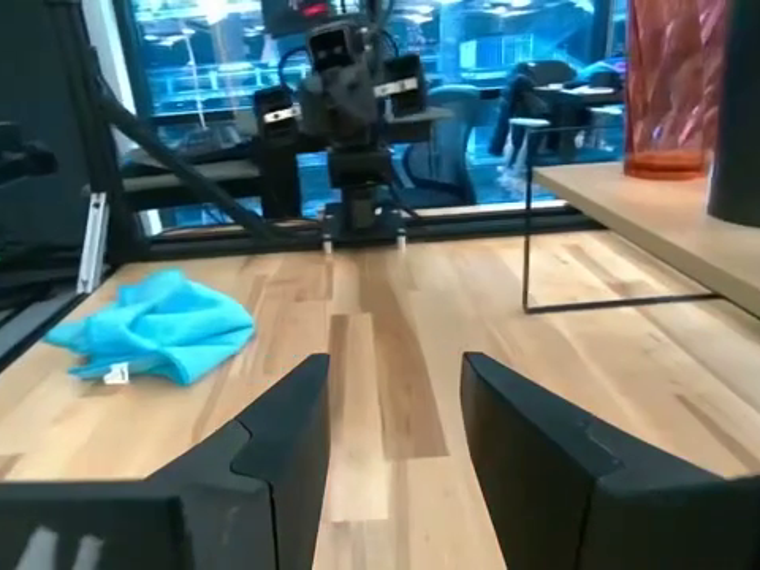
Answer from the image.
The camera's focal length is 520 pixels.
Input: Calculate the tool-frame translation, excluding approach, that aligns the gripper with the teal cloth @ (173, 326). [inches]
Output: It's 7.2 in to the left and 5.9 in down in the gripper's frame.
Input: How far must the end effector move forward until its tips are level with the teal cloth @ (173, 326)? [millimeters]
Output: Estimated 347 mm.
